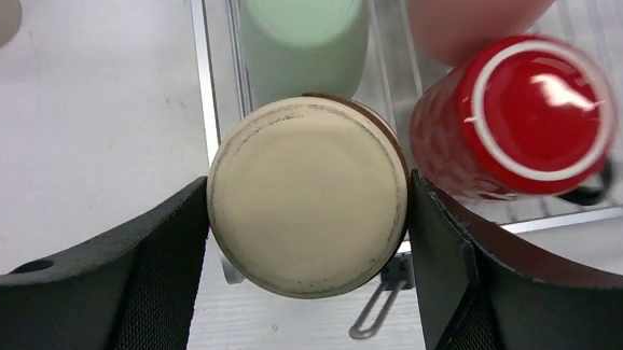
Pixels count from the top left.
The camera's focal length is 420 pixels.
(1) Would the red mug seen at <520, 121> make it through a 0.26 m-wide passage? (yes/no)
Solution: Yes
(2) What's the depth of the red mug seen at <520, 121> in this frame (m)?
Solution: 0.201
